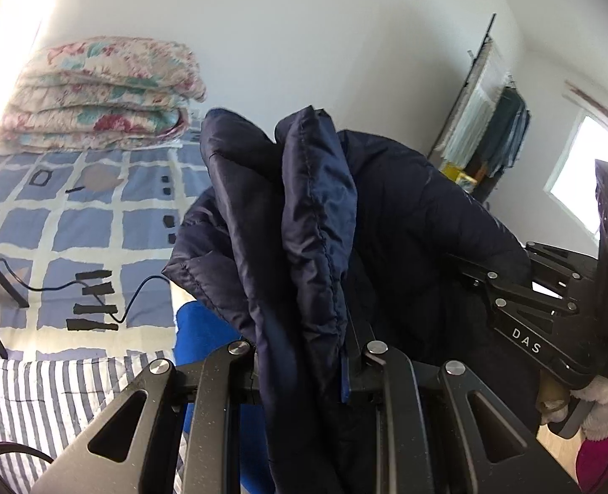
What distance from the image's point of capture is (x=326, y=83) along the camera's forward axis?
46.79 inches

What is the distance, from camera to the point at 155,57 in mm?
452

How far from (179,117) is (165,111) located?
5.2 centimetres

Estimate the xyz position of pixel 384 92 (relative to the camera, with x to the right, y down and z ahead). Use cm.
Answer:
(51.2, -97.3, 136.4)

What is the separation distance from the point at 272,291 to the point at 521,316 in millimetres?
126

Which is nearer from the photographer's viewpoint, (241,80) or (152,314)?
(152,314)

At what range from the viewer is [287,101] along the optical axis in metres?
1.183

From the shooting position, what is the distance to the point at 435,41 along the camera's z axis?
1168mm

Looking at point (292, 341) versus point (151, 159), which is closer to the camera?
point (292, 341)

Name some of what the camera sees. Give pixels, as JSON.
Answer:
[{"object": "bed", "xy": [43, 396]}]

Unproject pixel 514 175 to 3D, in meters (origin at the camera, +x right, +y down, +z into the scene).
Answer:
(2.369, -0.766, 2.084)

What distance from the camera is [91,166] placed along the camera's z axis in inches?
18.62

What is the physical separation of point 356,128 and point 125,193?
140.7 cm

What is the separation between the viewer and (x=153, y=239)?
406 millimetres

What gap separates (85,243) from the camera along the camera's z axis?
1.079 feet

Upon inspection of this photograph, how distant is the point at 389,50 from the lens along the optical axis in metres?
1.143

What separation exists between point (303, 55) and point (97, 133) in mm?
1015

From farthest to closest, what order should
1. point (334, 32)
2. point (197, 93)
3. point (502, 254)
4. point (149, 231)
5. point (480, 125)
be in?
point (480, 125) → point (334, 32) → point (197, 93) → point (149, 231) → point (502, 254)
